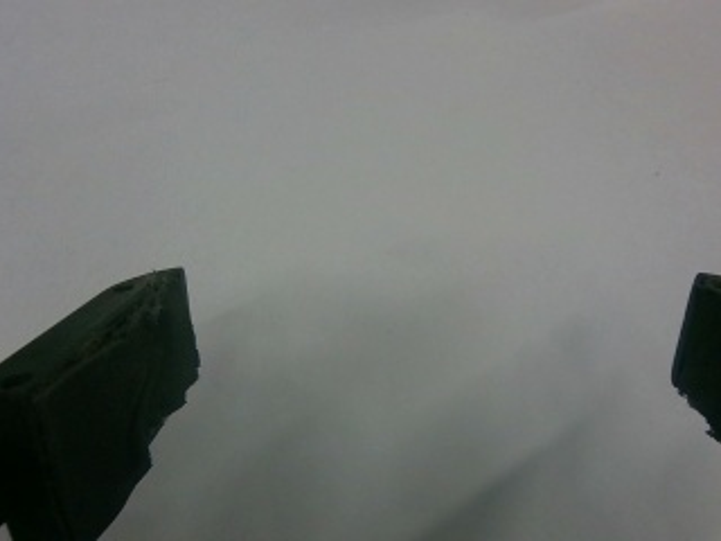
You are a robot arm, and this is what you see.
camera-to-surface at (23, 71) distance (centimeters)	19.3
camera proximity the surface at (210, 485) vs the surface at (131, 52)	surface at (210, 485)
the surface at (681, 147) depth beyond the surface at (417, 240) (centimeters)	3.8
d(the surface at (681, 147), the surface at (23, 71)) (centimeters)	26.3
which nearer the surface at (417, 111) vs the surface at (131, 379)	surface at (131, 379)
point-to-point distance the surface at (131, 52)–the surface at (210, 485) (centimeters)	17.7
